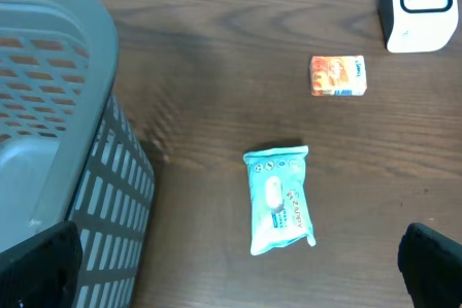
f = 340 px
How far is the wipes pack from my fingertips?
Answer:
31.4 centimeters
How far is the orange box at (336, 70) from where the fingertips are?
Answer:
42.2 centimeters
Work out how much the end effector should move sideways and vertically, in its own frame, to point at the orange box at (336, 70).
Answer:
right: 14.1 centimeters, down: 6.9 centimeters
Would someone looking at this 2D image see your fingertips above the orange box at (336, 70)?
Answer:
no
